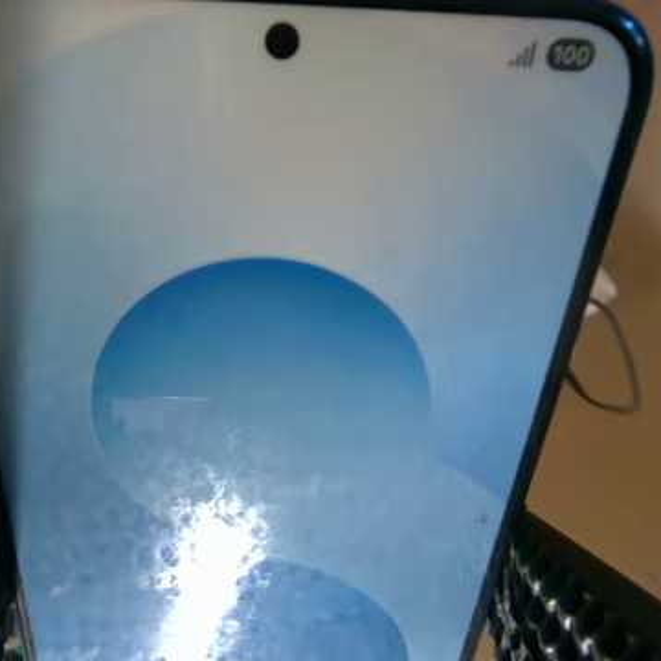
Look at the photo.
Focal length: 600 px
Operator: Lateral offset, tool tip to the phone near (x=270, y=331)? [mm] Return JSON. Count right as positive.
Robot: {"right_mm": 3}
Operator: In the tool frame, what's the up-or-down component of the offset to the phone near (x=270, y=331) from the tool axis? [mm] Return JSON. Use signs: + is up.
Robot: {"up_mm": 40}
